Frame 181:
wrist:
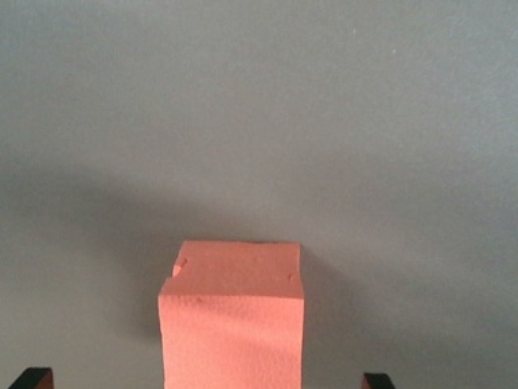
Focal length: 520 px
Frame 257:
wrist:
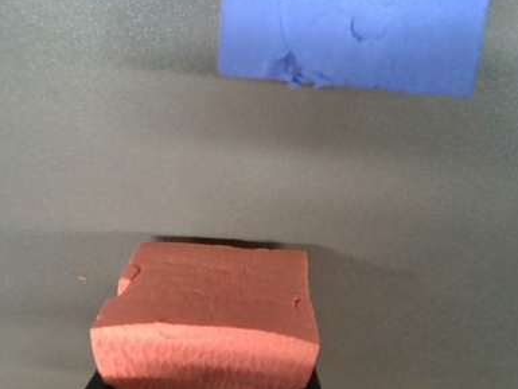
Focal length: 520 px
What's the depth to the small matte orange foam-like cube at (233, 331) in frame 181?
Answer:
21.0 cm
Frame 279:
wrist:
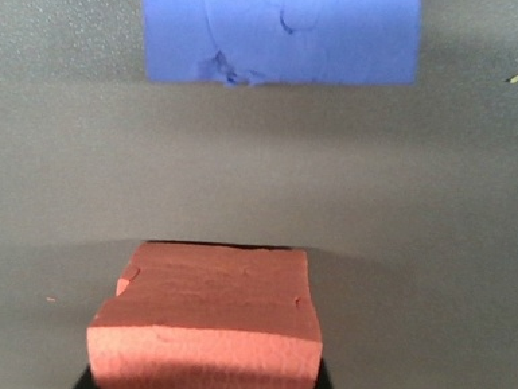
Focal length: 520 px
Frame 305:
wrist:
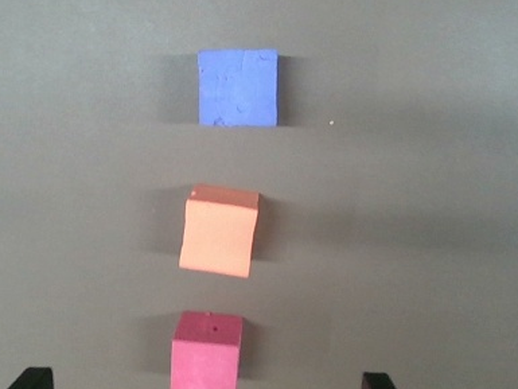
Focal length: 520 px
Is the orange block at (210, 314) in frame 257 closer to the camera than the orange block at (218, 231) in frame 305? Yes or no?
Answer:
yes
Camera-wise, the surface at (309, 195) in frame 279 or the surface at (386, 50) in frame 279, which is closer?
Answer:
the surface at (386, 50) in frame 279
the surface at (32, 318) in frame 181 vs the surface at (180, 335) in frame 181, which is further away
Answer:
the surface at (32, 318) in frame 181
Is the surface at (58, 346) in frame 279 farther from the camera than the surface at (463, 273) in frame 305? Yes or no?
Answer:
no
